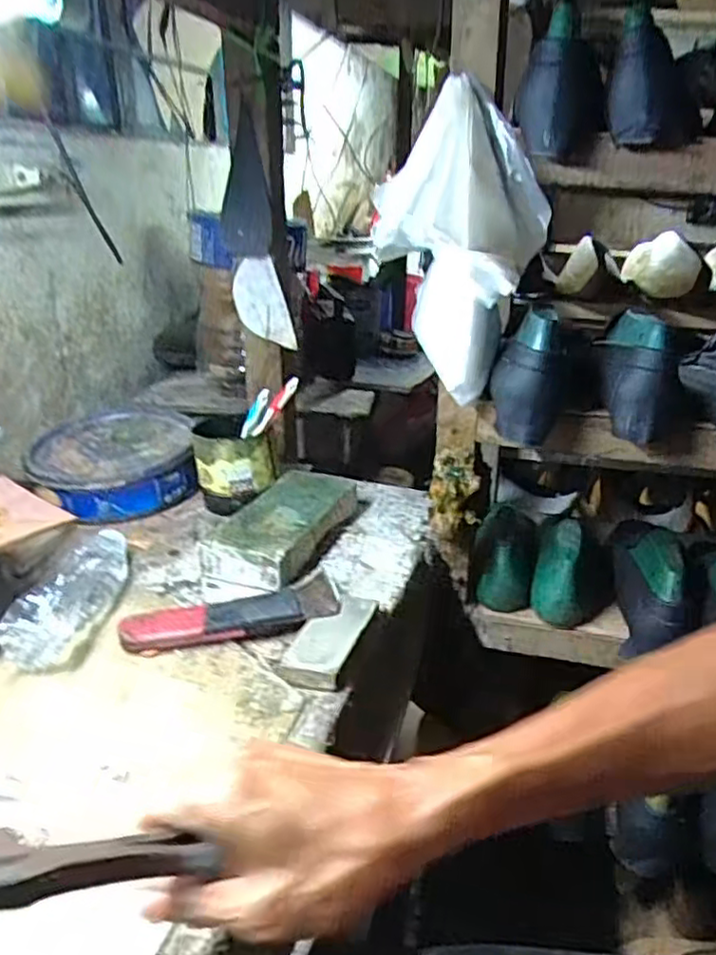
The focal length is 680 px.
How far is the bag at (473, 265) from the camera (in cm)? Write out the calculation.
Opposite edges: (465, 74), (459, 405)
Actual size ≈ 30.5 cm
Apparent size = √((465 − 459)² + (405 − 74)²) = 331 px
Depth = focal length × actual size ÷ apparent size = 680 × 30.5 ÷ 331 = 62.7 cm
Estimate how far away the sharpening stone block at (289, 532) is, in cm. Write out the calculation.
Opposite edges: (207, 587), (353, 481)
Actual size ≈ 19.1 cm
Apparent size = √((353 − 207)² + (587 − 481)²) = 180 px
Depth = focal length × actual size ÷ apparent size = 680 × 19.1 ÷ 180 = 72.2 cm
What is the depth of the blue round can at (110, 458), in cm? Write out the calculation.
Opposite edges: (25, 477), (192, 448)
Actual size ≈ 20.4 cm
Apparent size = √((192 − 25)² + (477 − 448)²) = 169 px
Depth = focal length × actual size ÷ apparent size = 680 × 20.4 ÷ 169 = 82.1 cm
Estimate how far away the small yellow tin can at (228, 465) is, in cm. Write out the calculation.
Opposite edges: (231, 414), (231, 514)
Actual size ≈ 11.4 cm
Apparent size = 514 − 414 = 100 px
Depth = focal length × actual size ÷ apparent size = 680 × 11.4 ÷ 100 = 77.5 cm
